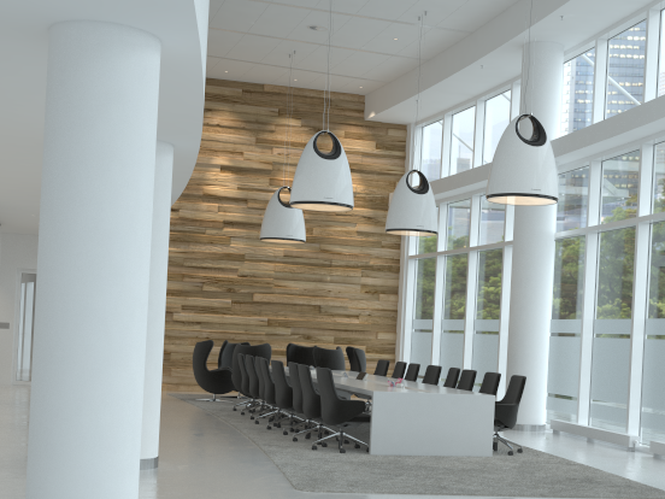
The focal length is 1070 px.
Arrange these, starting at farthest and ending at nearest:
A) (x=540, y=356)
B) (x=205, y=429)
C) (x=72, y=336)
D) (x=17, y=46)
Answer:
(x=540, y=356), (x=205, y=429), (x=17, y=46), (x=72, y=336)

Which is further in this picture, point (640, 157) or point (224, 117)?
point (224, 117)

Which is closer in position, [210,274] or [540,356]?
[540,356]

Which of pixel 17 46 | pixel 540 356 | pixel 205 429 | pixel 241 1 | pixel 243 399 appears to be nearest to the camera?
pixel 17 46

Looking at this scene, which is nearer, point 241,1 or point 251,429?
point 251,429

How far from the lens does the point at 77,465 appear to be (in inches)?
244

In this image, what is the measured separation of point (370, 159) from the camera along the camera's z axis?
23997 millimetres

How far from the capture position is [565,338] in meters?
16.9

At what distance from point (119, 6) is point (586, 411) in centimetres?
1169

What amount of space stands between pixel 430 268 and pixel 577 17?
828 cm

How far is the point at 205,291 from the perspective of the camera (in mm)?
23027

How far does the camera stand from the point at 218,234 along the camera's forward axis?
2317 centimetres

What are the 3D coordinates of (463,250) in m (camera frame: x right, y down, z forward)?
(2.58, 0.01, 21.01)

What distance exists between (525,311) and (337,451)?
5.50 meters

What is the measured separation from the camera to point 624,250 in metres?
15.3

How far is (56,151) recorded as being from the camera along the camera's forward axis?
21.1 feet

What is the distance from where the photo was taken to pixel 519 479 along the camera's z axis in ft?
34.2

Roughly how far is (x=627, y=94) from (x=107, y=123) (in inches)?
430

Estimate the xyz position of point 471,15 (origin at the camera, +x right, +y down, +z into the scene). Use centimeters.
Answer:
(229, -382, 1776)

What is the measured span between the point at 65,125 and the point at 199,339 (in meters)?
16.8

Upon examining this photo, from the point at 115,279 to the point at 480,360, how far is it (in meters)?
14.6

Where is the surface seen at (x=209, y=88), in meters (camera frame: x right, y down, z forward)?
(-2.61, -3.40, 23.34)

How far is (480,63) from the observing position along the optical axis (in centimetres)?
1857
